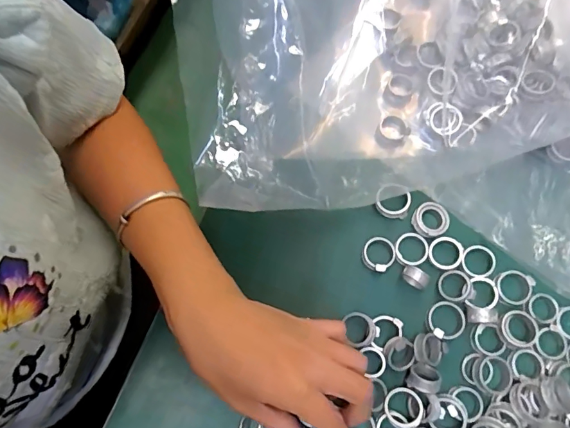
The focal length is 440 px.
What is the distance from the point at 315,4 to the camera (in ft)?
1.306

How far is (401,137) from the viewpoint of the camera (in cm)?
37.9

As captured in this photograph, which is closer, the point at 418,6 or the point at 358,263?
the point at 358,263

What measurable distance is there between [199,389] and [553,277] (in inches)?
11.28

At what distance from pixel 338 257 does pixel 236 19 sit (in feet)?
0.684

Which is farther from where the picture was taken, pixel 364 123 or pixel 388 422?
pixel 364 123

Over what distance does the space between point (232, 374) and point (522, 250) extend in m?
0.245

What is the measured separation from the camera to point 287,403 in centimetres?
25.5

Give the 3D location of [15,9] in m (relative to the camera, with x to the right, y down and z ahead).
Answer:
(-0.130, -0.098, 0.212)

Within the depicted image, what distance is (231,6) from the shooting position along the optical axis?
1.142ft

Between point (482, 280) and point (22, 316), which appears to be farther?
point (482, 280)

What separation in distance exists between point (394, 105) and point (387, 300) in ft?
0.573

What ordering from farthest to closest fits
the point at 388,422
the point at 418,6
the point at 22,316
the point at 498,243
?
the point at 418,6 > the point at 498,243 > the point at 388,422 > the point at 22,316

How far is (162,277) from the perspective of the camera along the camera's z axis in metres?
0.293

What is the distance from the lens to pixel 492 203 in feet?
1.188

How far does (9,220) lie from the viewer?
0.707 feet

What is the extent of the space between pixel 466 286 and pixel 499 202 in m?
0.080

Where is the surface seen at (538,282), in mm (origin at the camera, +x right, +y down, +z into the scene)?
(197, 53, 341)

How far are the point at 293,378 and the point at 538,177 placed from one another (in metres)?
0.268

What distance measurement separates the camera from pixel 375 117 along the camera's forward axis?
0.387 metres

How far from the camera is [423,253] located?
0.353 m

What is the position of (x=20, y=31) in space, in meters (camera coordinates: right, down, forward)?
(-0.131, -0.091, 0.219)

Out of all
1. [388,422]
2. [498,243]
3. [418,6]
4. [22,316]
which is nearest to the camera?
[22,316]
